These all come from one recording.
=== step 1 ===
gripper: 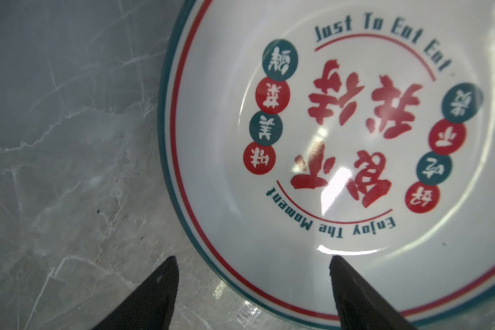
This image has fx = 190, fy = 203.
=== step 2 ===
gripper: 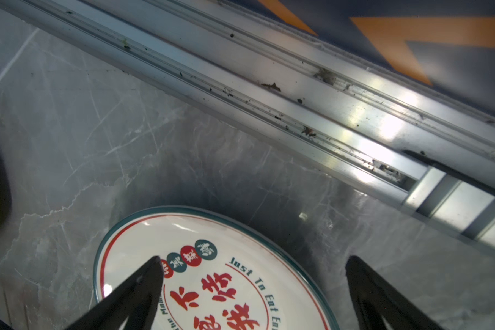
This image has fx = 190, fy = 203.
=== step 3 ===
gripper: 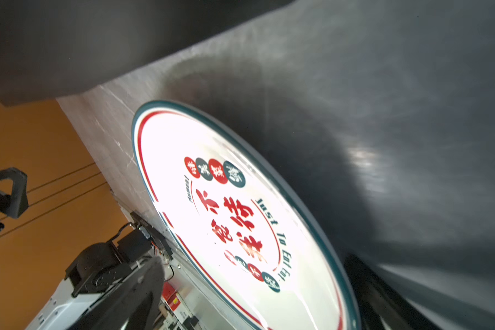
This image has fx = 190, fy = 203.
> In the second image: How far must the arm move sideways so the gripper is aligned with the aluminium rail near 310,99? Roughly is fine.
right by 4 cm
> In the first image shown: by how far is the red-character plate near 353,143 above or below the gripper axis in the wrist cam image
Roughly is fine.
up by 5 cm
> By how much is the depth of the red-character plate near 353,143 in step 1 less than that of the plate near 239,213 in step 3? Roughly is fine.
3 cm
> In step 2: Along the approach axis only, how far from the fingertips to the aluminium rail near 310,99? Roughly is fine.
about 5 cm
